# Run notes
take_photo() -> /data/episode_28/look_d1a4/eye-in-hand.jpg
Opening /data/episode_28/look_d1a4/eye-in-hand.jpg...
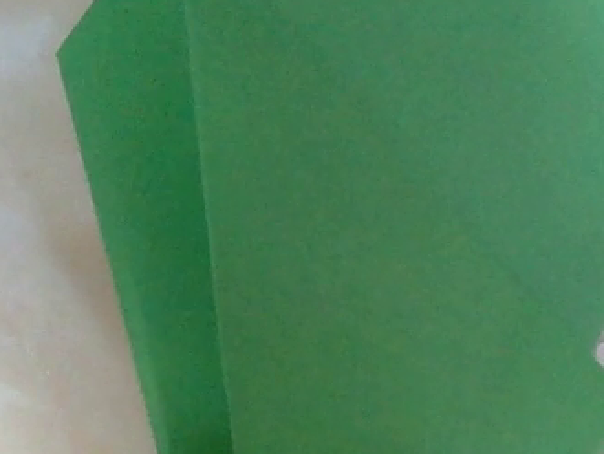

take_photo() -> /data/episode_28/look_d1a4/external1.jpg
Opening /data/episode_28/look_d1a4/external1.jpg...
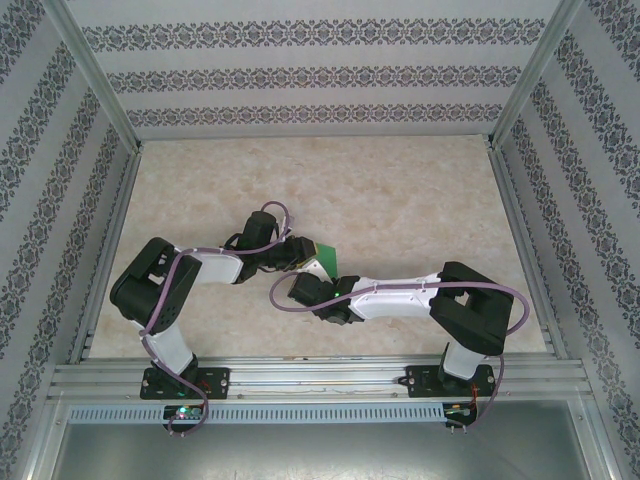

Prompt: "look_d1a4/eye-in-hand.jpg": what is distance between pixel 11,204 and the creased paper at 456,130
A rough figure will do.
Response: 68 millimeters

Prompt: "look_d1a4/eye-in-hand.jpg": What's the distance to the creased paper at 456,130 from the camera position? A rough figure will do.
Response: 115 millimeters

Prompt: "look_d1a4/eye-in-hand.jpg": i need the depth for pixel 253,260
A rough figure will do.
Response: 102 millimeters

